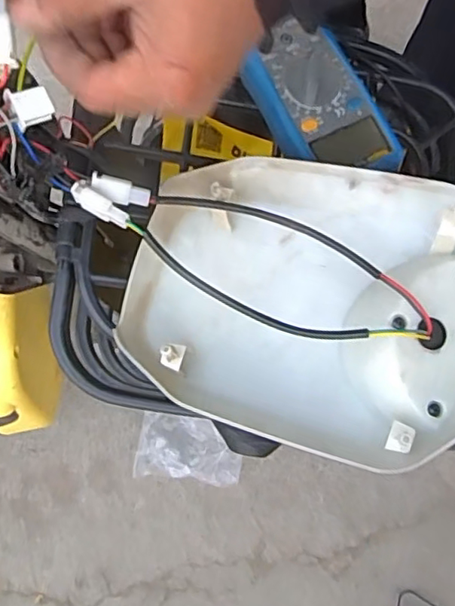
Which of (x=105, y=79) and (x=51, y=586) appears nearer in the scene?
(x=105, y=79)

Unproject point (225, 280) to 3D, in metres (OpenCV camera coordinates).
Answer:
(-0.001, -0.015, 0.401)

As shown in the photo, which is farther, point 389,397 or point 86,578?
point 86,578

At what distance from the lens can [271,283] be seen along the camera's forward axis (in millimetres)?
402

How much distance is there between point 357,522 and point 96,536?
438mm

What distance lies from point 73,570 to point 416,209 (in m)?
0.811

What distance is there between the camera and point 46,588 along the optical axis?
2.929ft

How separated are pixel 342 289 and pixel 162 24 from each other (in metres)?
0.200

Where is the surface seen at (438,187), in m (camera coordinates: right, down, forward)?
(0.132, -0.071, 0.365)

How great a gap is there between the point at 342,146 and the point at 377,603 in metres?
0.772

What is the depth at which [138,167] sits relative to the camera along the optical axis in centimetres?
55.3

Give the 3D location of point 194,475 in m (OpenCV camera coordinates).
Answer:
(-0.055, 0.291, 0.930)

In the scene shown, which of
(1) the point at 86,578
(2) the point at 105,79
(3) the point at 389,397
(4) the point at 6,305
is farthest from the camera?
(1) the point at 86,578

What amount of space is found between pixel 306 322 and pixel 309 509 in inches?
25.10

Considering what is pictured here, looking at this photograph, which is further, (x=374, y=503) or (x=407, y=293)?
(x=374, y=503)

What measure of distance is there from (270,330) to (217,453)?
23.38 inches

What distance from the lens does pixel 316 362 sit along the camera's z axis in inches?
14.79

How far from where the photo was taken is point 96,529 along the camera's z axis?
91.6 centimetres

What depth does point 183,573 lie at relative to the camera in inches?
35.22

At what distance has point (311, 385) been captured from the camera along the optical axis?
370 mm

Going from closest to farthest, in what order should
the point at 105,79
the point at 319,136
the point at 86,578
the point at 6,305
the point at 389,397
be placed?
1. the point at 105,79
2. the point at 389,397
3. the point at 319,136
4. the point at 6,305
5. the point at 86,578

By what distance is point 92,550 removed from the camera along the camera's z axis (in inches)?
35.59

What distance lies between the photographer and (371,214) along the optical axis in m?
0.394
